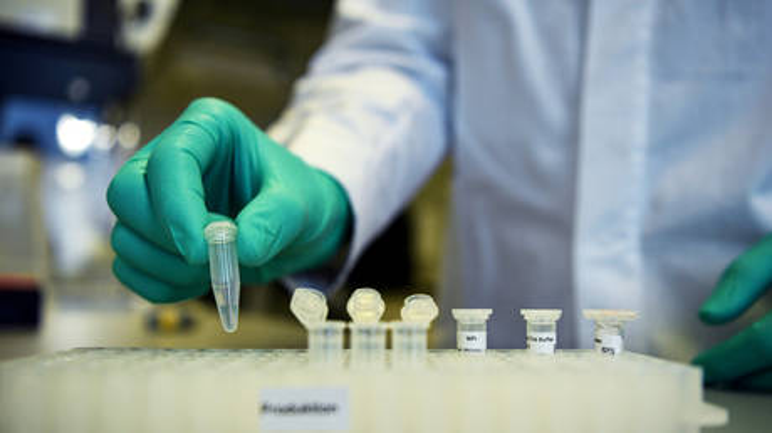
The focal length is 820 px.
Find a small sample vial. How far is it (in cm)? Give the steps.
Position in the image: (224, 271)
Endpoints: (220, 222), (230, 331)
Size in the image = √((230 − 220)² + (331 − 222)²) = 109 px
Actual size ≈ 4.1 cm
Depth = focal length × actual size / size in the image = 820 × 4.1 / 109 = 30.8 cm
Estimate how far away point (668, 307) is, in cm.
44.1
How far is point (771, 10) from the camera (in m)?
0.421
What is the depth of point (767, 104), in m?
0.421
